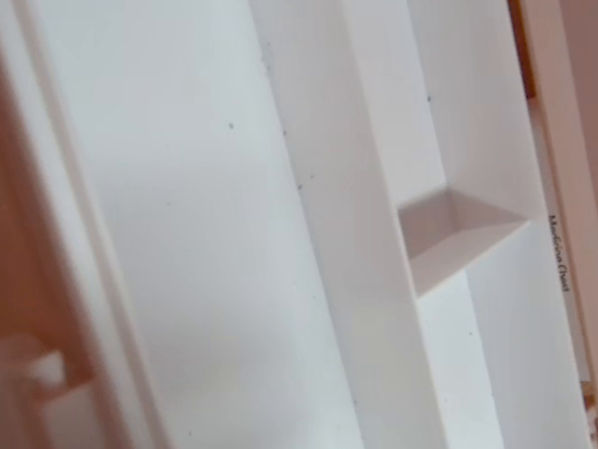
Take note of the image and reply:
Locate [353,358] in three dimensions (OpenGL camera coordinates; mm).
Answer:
(13, -30, -143)

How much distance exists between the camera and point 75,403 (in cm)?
7.4

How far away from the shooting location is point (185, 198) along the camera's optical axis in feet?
0.420

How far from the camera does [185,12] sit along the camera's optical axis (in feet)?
0.433

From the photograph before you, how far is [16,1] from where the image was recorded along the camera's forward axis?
76 mm

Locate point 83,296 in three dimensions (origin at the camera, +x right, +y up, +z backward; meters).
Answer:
(-0.028, -0.009, -0.075)

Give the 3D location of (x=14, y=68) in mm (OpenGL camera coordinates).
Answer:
(-35, 17, -75)

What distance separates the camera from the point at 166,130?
12.9 cm

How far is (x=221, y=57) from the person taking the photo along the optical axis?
0.443 ft

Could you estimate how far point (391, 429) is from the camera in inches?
5.57

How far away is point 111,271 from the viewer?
0.077m

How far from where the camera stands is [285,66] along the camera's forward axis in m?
0.139
